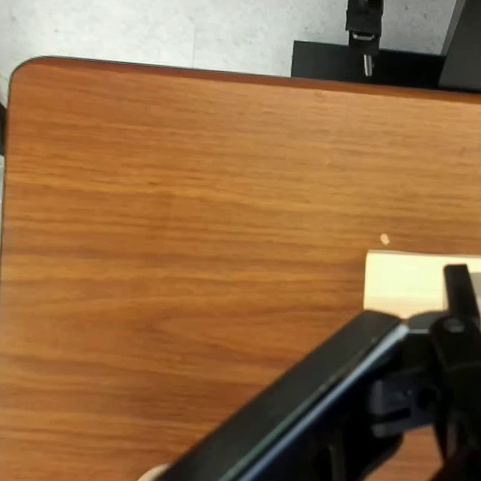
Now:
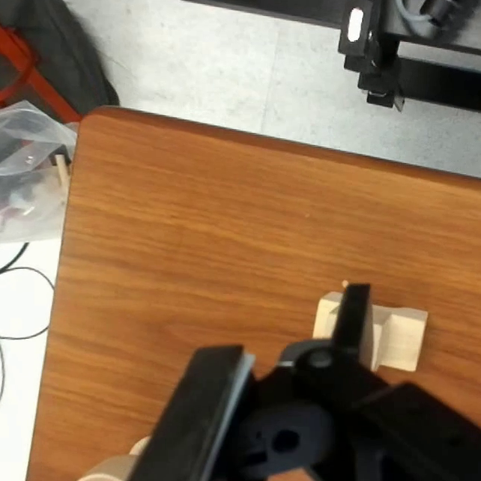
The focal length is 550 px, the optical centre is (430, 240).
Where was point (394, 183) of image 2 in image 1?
[428, 110]
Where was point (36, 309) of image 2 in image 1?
out of view
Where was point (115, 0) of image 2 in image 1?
out of view
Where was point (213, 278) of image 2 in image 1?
[215, 254]
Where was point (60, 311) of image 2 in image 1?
[10, 326]
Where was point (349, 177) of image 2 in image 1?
[373, 110]
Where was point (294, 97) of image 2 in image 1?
hidden
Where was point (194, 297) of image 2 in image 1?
[193, 282]
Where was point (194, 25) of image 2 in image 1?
[94, 29]
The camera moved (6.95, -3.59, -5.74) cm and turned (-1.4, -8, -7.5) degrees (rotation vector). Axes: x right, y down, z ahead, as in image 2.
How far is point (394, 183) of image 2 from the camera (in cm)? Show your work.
In image 1: (428, 110)
Lens distortion: small
Without the rotation = (428, 110) rotated by (1.4, 8, 7.5) degrees = (524, 100)
Disparity in x = 524 - 394 = 130 px
Pixels from centre = 524 - 430 = 94 px
Depth = (focal length × move right - pixels from centre × move ahead) / disparity = (550 × 6.95 - 94 × (-5.74)) / 130 = (3822.5 - (-539.56)) / 130 = 4362.06 / 130 = 33.6 cm
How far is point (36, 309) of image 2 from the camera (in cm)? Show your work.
In image 1: out of view, so can't triangulate
Depth ≈ 120.1 cm
